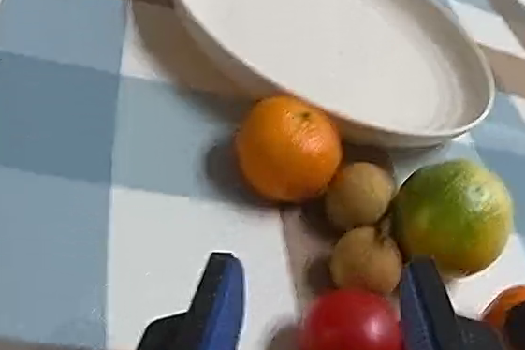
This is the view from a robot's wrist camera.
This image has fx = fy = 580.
If a hook dragged the green citrus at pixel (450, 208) horizontally until it reached the nearer side edge of the picture, would it move left or right? Right.
Is the green citrus closest to the right or left edge of the photo? Right.
